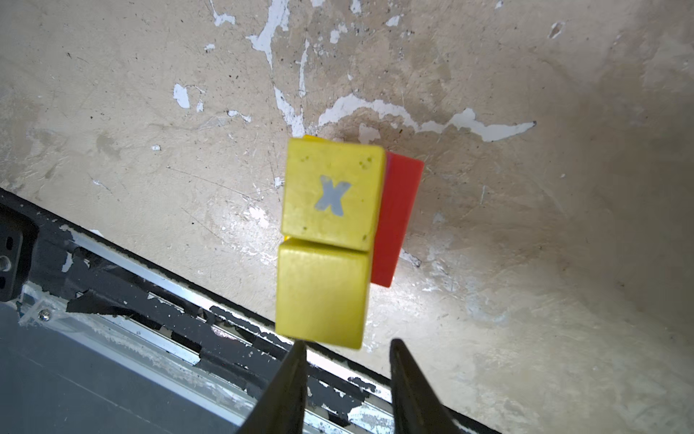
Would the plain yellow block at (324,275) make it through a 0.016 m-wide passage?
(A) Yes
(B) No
B
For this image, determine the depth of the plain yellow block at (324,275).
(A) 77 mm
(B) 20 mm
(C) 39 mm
A
